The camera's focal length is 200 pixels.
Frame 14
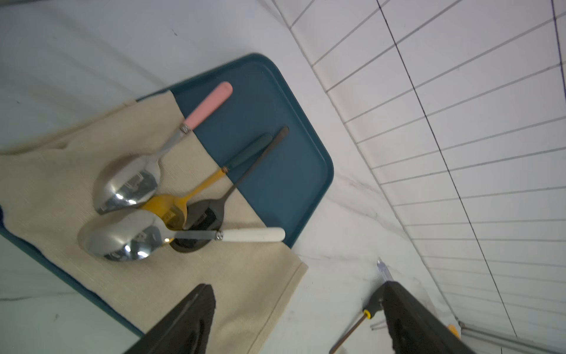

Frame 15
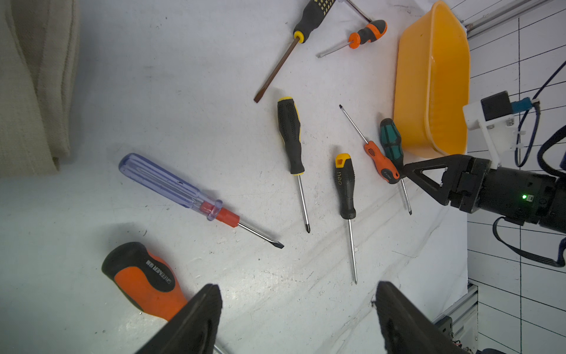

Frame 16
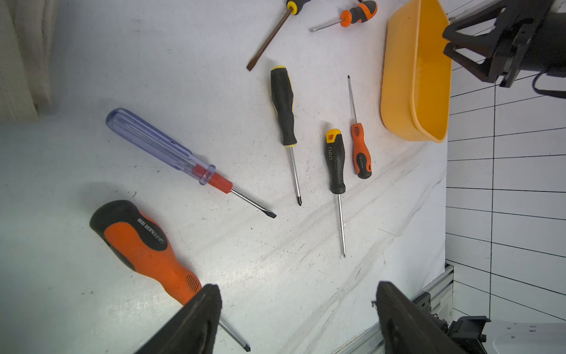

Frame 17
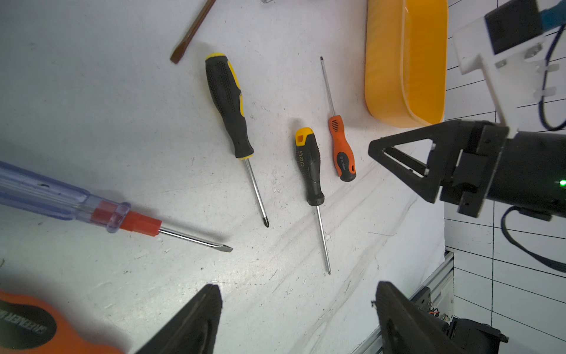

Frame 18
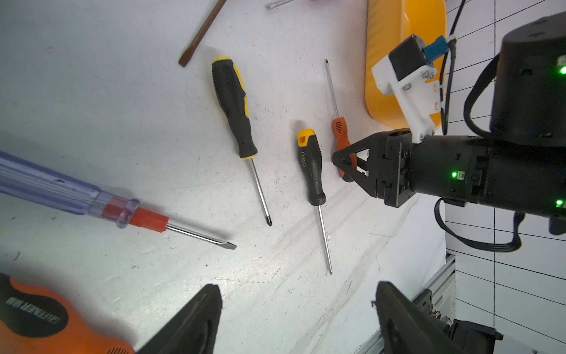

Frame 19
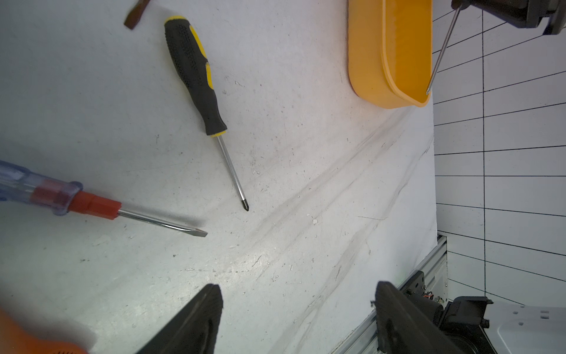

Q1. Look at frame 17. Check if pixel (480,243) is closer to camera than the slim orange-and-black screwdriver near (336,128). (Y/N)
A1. N

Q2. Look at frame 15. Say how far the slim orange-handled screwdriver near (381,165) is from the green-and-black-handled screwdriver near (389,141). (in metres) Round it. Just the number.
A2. 0.04

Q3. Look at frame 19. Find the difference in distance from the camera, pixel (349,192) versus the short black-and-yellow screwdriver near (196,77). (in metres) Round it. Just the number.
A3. 0.15

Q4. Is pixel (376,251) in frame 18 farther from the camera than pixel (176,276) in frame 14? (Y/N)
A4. Y

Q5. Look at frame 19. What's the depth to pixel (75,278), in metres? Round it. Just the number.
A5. 0.13

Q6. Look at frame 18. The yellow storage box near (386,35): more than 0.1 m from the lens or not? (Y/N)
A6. Y

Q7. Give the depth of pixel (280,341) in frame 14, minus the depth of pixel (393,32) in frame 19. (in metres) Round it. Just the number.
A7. -0.08

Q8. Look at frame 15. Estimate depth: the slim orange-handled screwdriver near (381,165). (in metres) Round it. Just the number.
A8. 0.32

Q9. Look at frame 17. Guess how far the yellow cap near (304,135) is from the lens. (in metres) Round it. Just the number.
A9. 0.22

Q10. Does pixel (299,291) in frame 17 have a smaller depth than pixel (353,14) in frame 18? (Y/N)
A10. Y

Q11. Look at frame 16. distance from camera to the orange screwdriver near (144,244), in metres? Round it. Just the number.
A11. 0.14

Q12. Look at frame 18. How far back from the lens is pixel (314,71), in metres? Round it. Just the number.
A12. 0.26

